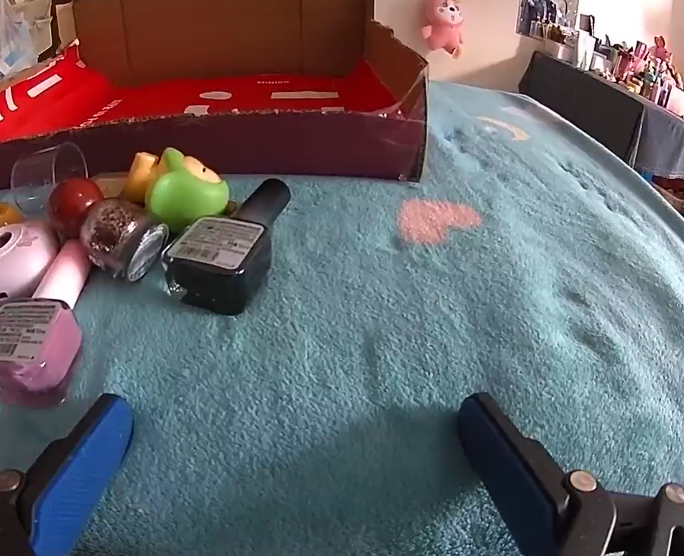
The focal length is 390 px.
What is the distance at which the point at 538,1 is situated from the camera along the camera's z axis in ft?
3.798

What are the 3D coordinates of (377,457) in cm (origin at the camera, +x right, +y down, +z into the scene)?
(1.1, 5.0, 10.1)

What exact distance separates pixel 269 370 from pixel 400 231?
0.098 m

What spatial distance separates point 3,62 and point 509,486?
1.258 metres

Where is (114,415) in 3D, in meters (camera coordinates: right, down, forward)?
(-0.060, 0.037, 0.087)

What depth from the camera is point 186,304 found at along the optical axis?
0.138 m

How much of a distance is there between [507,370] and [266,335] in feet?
0.282

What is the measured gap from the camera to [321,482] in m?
0.094

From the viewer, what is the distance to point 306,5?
35.1 cm

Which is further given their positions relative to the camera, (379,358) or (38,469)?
(379,358)

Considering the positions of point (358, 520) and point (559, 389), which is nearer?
point (358, 520)

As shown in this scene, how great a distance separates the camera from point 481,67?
1.354 metres

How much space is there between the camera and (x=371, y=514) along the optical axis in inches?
3.47

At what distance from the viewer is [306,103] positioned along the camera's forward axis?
33.4 centimetres

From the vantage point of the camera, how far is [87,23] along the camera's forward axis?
0.324 m

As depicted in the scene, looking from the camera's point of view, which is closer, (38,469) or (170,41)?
(38,469)

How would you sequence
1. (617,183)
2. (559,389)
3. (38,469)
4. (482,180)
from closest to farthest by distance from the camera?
(38,469) < (559,389) < (482,180) < (617,183)

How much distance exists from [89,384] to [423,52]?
1.553m

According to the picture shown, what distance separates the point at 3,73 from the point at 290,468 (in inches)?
47.18

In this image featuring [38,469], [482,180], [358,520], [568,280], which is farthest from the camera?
[482,180]

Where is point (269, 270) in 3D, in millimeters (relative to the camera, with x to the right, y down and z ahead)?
(-29, -3, 157)

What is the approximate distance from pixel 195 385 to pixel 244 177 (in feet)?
0.458

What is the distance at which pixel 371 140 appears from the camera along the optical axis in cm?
20.3
